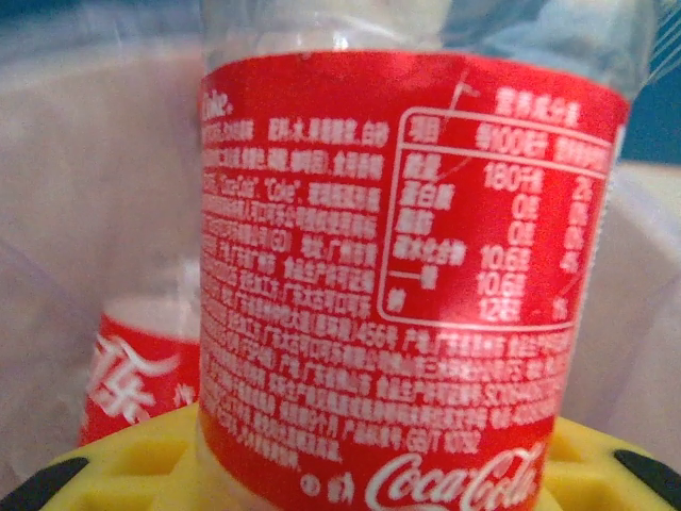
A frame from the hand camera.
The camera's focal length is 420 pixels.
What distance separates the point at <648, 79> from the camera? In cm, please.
35.6 cm

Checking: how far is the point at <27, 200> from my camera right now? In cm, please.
13.5 cm

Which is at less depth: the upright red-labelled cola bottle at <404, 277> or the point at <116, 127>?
the upright red-labelled cola bottle at <404, 277>

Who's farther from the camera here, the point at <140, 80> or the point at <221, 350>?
the point at <140, 80>

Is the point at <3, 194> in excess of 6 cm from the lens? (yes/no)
yes

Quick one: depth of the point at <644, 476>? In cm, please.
6.0 cm

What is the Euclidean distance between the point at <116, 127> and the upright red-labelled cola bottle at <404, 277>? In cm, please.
13.3 cm

